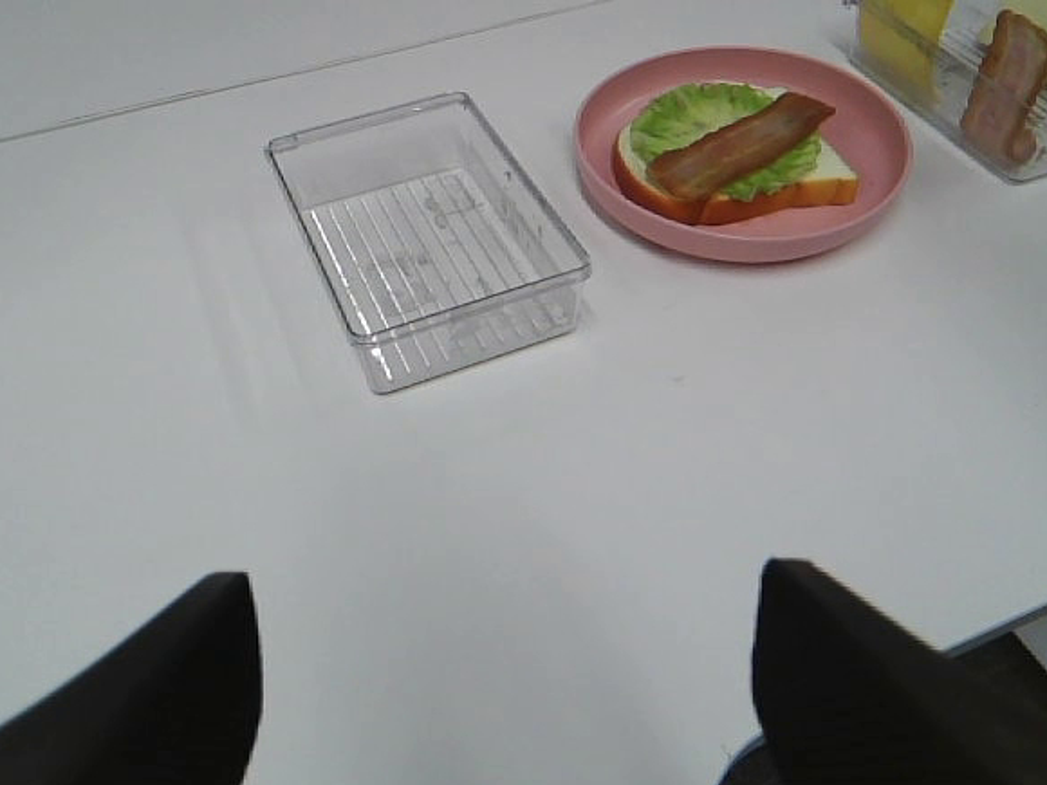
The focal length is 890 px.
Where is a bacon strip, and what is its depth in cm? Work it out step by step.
Position in the image: (733, 152)
Edges: (662, 187), (827, 106)
Size in the image = sqrt((827 - 662)**2 + (187 - 106)**2) = 184 px
Real size ~ 12.1 cm
Distance = focal length * real size / size in the image = 890 * 12.1 / 184 = 58.5 cm
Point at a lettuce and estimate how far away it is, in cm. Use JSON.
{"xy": [681, 116], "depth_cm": 58.4}
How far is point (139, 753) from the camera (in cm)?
8.4
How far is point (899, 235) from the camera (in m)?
0.55
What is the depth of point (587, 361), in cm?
48.6
